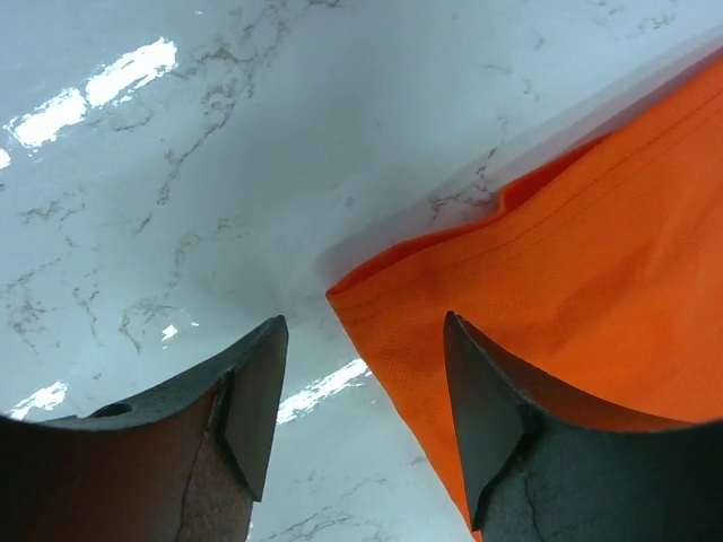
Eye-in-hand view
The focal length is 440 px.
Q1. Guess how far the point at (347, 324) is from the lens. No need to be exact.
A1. 0.16 m

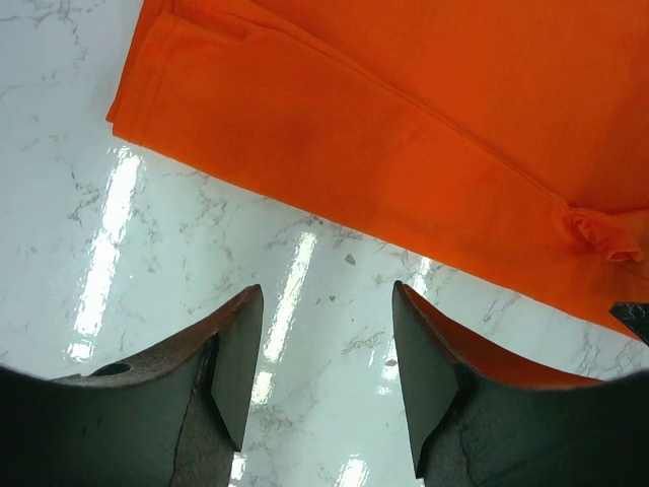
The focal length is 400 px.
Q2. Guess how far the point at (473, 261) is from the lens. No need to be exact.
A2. 0.35 m

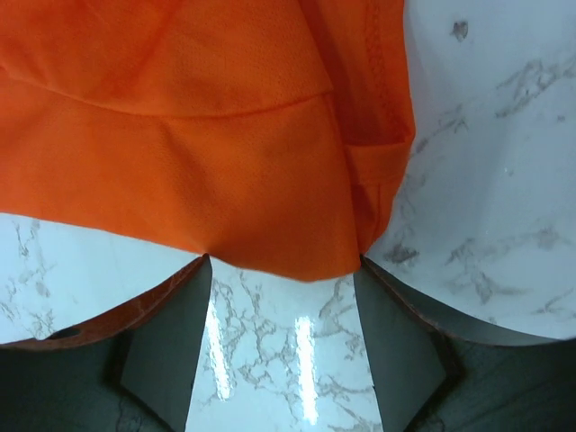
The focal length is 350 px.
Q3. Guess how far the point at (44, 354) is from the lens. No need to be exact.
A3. 0.05 m

